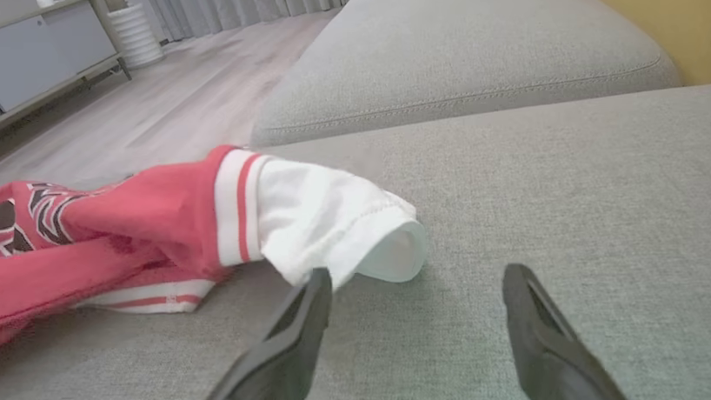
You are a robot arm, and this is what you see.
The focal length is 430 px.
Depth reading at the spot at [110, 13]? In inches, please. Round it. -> 114 in.
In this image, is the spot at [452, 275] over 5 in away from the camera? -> Yes.
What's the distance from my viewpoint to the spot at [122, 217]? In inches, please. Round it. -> 8 in.
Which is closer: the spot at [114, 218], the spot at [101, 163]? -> The spot at [114, 218].
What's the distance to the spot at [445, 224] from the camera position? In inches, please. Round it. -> 9 in.
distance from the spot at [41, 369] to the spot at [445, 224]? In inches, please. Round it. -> 8 in.
